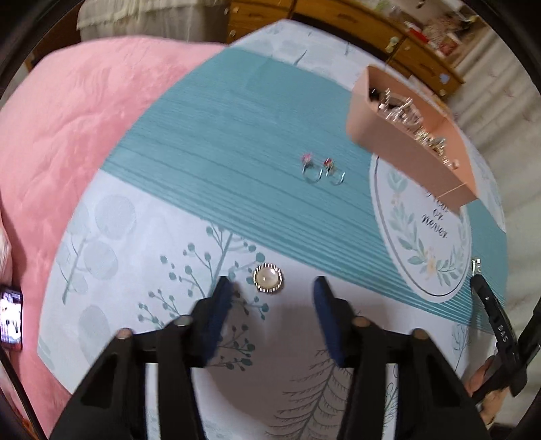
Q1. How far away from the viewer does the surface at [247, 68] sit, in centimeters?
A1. Roughly 19.0 centimeters.

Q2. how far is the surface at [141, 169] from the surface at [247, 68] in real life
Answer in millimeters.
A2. Close to 168 millimeters.

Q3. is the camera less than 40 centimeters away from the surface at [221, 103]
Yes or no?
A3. Yes.

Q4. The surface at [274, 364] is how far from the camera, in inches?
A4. About 4.7 inches.

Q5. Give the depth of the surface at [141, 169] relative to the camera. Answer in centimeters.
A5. 13.9 centimeters from the camera.

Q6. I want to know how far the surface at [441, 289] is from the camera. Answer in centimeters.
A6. I'd estimate 16.0 centimeters.

